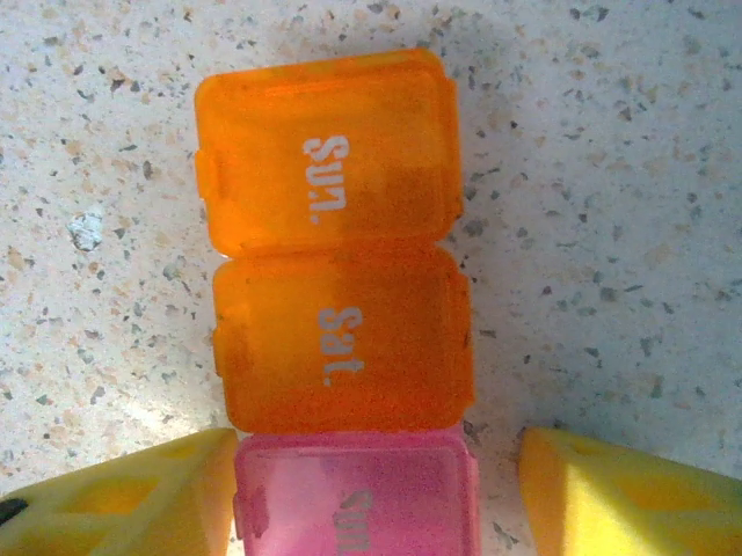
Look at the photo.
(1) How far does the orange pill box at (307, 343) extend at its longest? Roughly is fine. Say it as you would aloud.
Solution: four centimetres
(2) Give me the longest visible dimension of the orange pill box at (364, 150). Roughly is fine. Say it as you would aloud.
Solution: four centimetres
